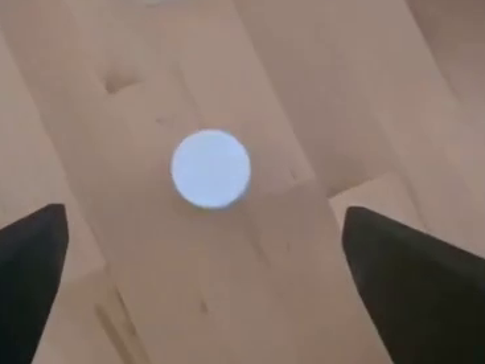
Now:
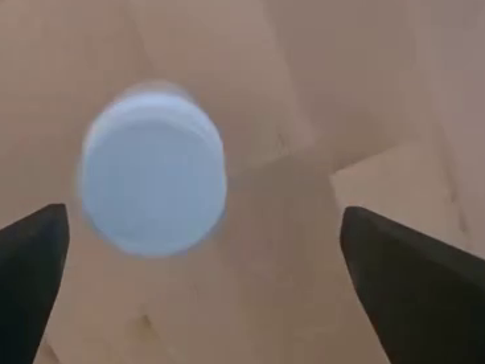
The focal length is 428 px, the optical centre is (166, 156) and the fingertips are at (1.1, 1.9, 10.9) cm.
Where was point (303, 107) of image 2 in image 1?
[305, 153]
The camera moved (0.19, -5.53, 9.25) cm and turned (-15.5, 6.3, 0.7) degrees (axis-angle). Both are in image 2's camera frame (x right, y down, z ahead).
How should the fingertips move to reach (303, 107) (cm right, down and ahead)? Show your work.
Same point in image 1: (305, 153)
Lens distortion: small
With the camera's turn undone = (305, 153) rotated by (15.5, -6.3, -0.7) degrees = (258, 34)
Disparity in y = 34 − 107 = -73 px
Pixels from centre = 34 − 156 = -122 px
Depth = (focal length × move down − pixels from centre × move ahead) ÷ disparity = (428 × (-5.53) − (-122) × 9.25) ÷ (-73) = (-2366.84 − (-1128.5)) ÷ (-73) = -1238.34 ÷ (-73) = 17.0 cm
Right of the camera = (x − centre x) × depth ÷ focal length = (303 − 166) × 17.0 ÷ 428 = 5.4 cm
Down from the camera = (y − centre y) × depth ÷ focal length = (107 − 156) × 17.0 ÷ 428 = -1.9 cm
From the fingertips = (right, down, depth) − fingertips = (5.4, -1.9, 17.0) − (1.1, 1.9, 10.9) = (4.3, -3.8, 6.1) cm
If I closed now, would that point be between the fingertips? no
